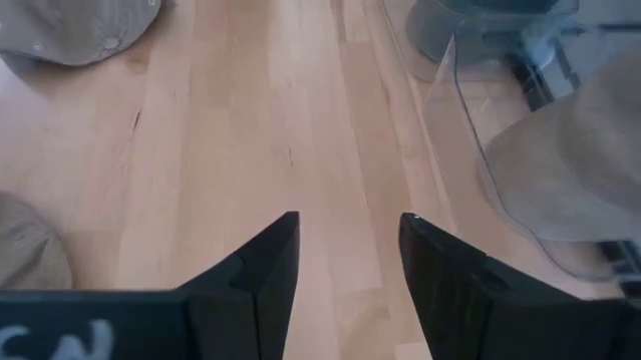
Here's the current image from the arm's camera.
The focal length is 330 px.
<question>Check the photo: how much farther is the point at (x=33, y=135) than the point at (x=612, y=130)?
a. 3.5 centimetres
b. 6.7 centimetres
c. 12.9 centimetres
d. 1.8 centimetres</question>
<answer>b. 6.7 centimetres</answer>
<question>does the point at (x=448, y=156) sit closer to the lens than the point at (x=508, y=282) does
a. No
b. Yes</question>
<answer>a. No</answer>
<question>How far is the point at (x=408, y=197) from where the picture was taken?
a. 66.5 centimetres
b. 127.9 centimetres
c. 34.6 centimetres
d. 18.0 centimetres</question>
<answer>c. 34.6 centimetres</answer>
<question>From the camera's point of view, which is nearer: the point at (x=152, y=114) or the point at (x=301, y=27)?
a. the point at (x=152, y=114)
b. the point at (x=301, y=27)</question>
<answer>a. the point at (x=152, y=114)</answer>
